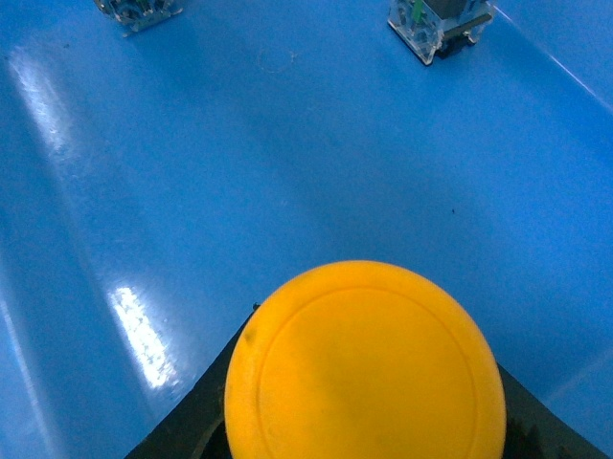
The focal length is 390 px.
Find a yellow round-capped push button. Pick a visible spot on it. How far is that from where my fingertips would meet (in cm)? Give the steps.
Where the fingertips would meet: at (344, 325), depth: about 10.1 cm
Yellow round-capped push button: at (360, 362), depth: about 6.3 cm
Forward = object depth - fingertip depth = 6.3 - 10.1 = -3.8 cm
Right of the fingertips: about -0.1 cm
Down from the fingertips: about -0.2 cm
Total distance = sqrt(forward^2 + right^2 + down^2) = sqrt((-3.8)^2 + (-0.1)^2 + (-0.2)^2) = 3.8 cm
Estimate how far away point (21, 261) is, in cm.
11.7
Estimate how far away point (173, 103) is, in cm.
16.2
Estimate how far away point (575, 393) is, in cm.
11.5
